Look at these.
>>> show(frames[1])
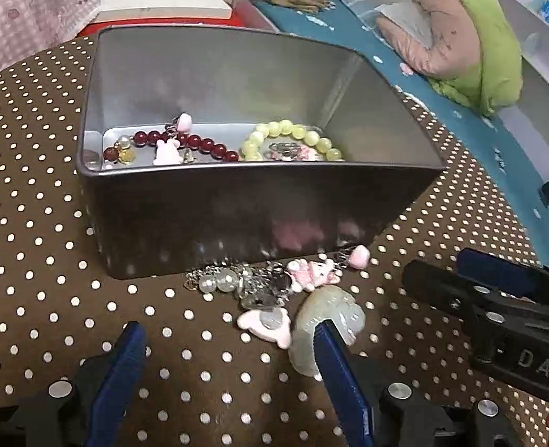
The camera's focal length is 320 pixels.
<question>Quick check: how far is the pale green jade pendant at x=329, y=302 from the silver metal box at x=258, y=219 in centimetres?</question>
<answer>5.6 cm</answer>
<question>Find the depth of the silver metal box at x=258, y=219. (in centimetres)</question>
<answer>11.7 cm</answer>
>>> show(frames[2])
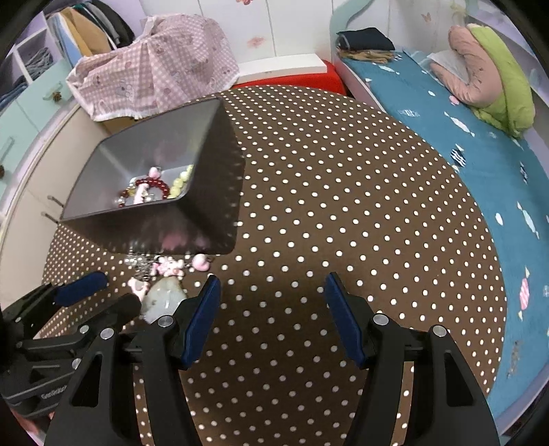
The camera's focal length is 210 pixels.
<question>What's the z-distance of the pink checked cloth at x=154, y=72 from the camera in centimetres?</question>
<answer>51.1 cm</answer>
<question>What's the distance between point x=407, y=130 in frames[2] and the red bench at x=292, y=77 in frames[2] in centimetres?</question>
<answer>106.7 cm</answer>
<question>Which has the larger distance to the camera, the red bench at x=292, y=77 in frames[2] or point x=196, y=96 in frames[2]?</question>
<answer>The red bench at x=292, y=77 in frames[2]</answer>
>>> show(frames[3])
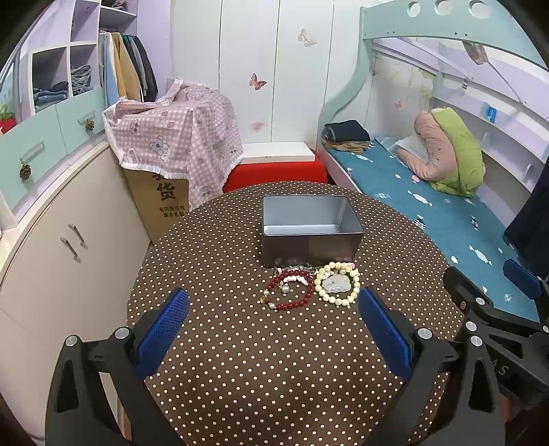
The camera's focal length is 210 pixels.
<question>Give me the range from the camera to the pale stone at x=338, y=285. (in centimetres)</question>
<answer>28.9 cm</answer>
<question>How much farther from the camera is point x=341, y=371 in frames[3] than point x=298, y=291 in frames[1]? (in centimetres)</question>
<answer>5.9 cm</answer>
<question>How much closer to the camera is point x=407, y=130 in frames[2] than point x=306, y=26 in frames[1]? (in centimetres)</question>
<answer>89.3 cm</answer>
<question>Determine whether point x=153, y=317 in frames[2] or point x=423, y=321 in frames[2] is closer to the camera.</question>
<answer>Point x=423, y=321 in frames[2]</answer>
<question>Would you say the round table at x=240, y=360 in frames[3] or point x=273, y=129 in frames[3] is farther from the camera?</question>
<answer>Point x=273, y=129 in frames[3]</answer>
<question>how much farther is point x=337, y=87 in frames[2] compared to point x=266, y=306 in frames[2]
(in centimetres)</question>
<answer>86.5 cm</answer>
